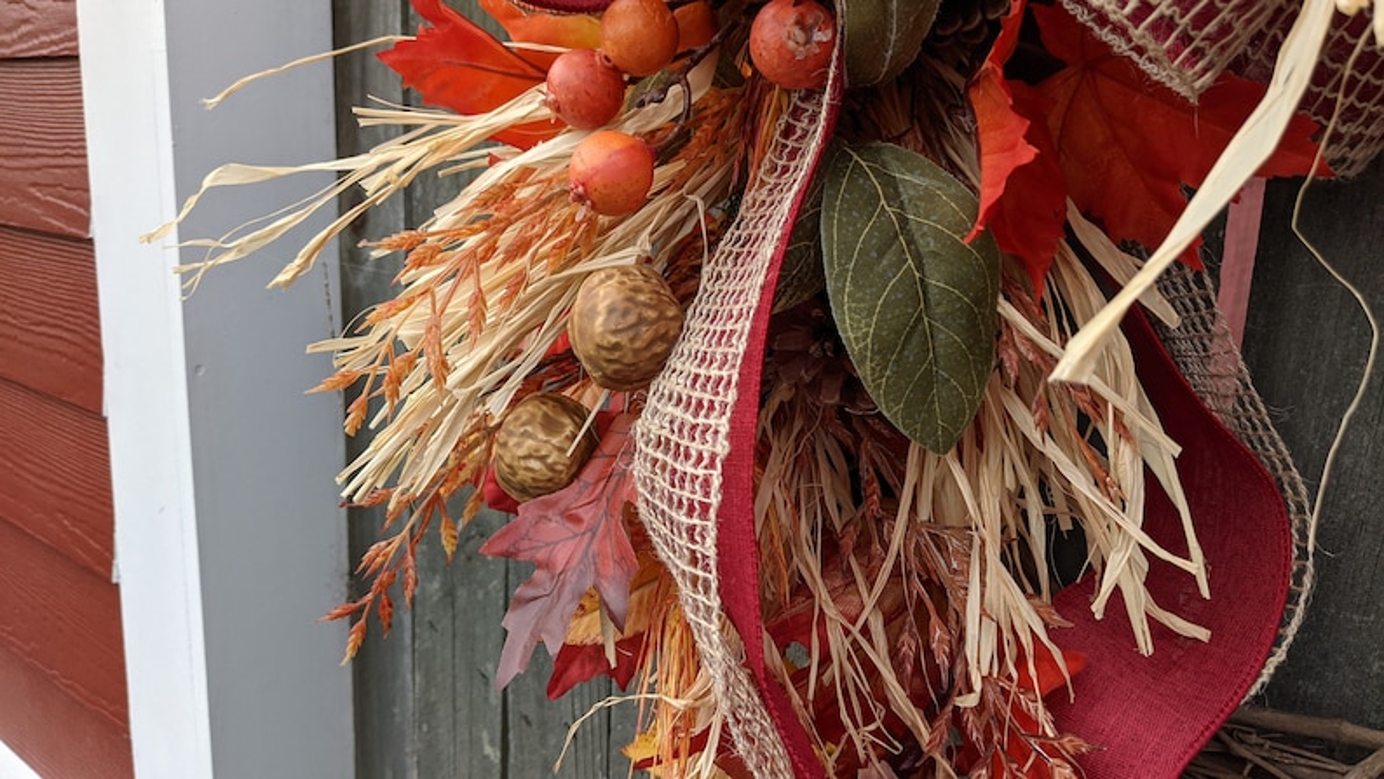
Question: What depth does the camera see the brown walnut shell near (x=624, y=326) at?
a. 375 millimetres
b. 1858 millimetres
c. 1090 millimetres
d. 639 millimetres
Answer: a

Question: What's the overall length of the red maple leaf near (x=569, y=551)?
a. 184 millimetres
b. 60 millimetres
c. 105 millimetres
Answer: c

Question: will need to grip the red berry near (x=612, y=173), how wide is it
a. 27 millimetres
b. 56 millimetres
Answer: a

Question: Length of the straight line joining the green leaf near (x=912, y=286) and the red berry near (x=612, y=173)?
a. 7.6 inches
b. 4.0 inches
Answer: b

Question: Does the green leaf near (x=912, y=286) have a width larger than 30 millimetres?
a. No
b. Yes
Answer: b

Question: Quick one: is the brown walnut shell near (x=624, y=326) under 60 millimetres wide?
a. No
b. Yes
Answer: b

